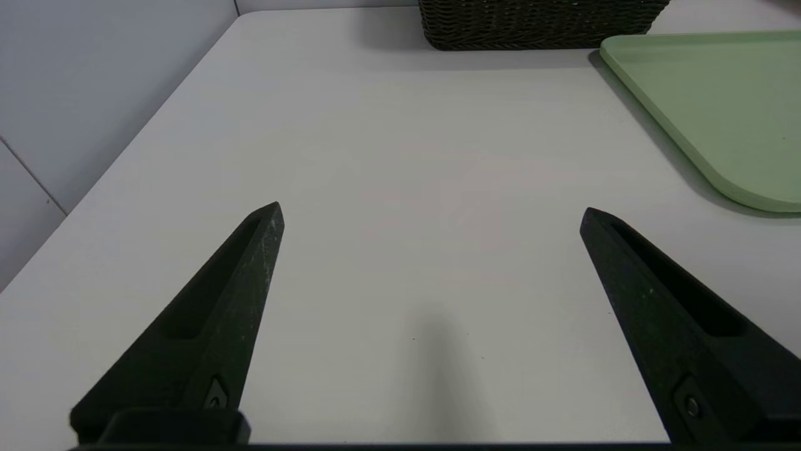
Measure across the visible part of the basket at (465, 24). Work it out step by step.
Actual size ≈ 23.5 cm
Edges: (423, 25), (650, 25)
Size in pixels = 650 - 423 = 227 px
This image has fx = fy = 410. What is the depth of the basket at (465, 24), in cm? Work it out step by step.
Distance = focal length * actual size / size in pixels = 410 * 23.5 / 227 = 42.4 cm
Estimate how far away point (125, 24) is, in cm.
33.9
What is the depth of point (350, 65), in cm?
41.7
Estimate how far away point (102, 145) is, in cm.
31.5
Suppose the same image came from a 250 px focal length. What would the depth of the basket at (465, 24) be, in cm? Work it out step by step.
Distance = focal length * actual size / size in pixels = 250 * 23.5 / 227 = 25.9 cm
